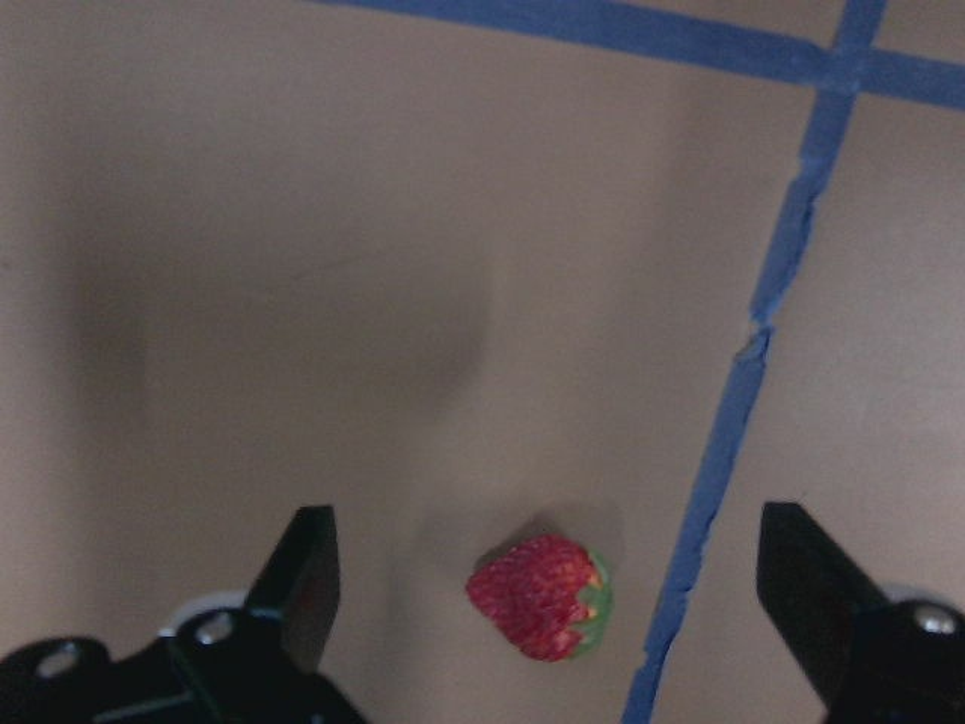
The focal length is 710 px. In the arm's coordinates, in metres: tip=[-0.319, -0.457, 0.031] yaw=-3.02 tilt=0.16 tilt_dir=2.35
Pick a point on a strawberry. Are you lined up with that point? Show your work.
Strawberry: pixel (545, 595)
Going straight down, the gripper lands at: (527, 461)
Error right in the image ≈ 0.002 m
Error up in the image ≈ -0.025 m
Image right, in the arm's axes = (cos(yaw), sin(yaw)) = (cos(-3.02), sin(-3.02)) = (-0.993, -0.121)
Image up, in the arm's axes = (-sin(yaw), cos(yaw)) = (0.121, -0.993)
Move = error right × image right + error up × image up = 0.002 × (-0.993, -0.121) + (-0.025) × (0.121, -0.993) = (-0.005, 0.025) m
New position = tip + move = (-0.319, -0.457) + (-0.005, 0.025) = (-0.324, -0.432) m
Distance to move = √((-0.005)² + 0.025²) = 0.025 m
Lined up (within 0.02 m)? 0.025 ≥ 0.02, so no
